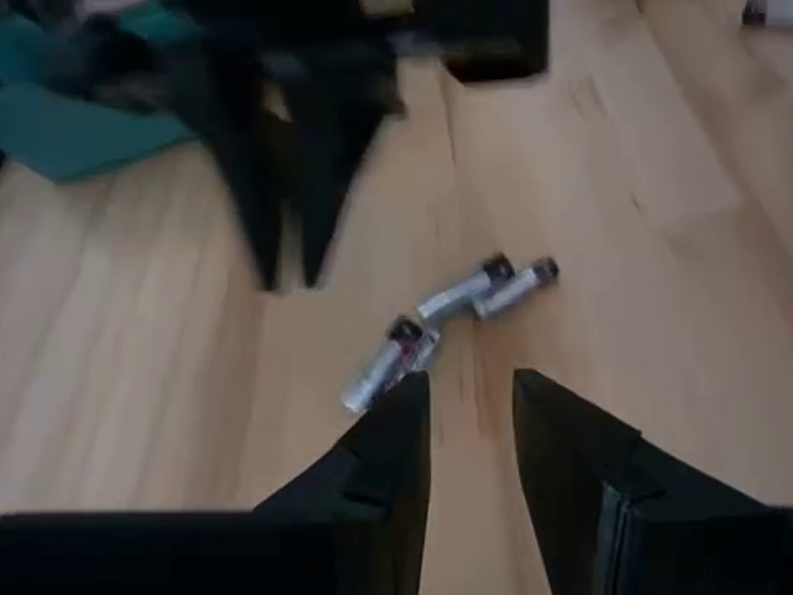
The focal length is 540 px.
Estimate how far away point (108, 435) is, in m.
0.27
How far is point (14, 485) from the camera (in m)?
0.26
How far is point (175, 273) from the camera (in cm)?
32.1
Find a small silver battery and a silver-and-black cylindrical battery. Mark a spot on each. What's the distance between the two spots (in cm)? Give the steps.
Small silver battery: pixel (405, 331), depth ≈ 24.9 cm
Silver-and-black cylindrical battery: pixel (450, 299), depth ≈ 24.7 cm
Difference in the image plane ≈ 2.5 cm
Depth difference = 24.9 − 24.7 = 0.2 cm
Straight-line distance = √(difference in the image plane² + depth difference²) = √(2.5² + 0.2²) = 2.5 cm
